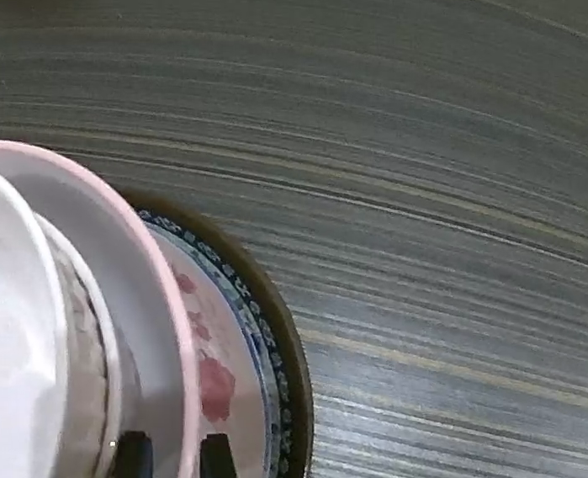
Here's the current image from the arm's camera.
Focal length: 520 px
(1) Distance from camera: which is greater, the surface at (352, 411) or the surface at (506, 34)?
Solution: the surface at (506, 34)
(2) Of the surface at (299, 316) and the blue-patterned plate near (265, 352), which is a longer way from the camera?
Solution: the surface at (299, 316)
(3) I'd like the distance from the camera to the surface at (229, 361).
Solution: 16.7 cm
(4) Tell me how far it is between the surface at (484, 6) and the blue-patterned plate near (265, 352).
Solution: 25.2 cm
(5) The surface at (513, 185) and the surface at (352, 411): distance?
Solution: 13.1 cm
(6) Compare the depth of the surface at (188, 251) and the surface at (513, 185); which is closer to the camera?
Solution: the surface at (188, 251)
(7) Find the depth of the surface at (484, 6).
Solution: 28.3 cm
